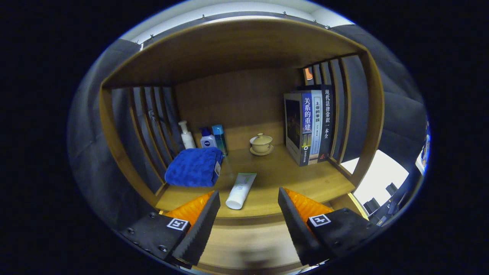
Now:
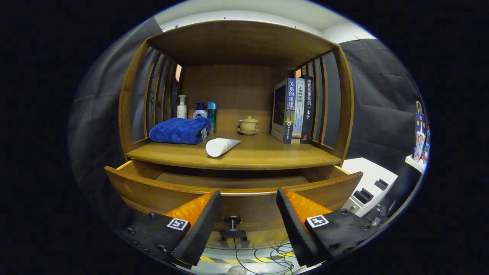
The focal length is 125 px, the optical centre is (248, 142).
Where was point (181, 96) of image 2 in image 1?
[181, 124]
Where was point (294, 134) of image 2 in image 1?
[311, 156]
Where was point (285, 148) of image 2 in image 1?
[302, 177]
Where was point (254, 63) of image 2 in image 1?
[253, 67]
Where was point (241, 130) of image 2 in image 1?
[254, 151]
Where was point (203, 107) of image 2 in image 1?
[208, 132]
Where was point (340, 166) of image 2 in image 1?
[352, 193]
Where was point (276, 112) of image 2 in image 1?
[289, 126]
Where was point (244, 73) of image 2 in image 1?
[244, 81]
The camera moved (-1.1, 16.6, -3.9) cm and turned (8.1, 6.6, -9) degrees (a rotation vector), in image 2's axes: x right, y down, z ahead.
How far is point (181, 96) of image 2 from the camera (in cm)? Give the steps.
Same point in image 1: (181, 124)
Lens distortion: too large to triangulate
Depth by eye ≈ 47.9 cm
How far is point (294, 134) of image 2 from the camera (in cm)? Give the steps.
Same point in image 1: (311, 156)
Lens distortion: too large to triangulate
Depth by eye ≈ 41.3 cm
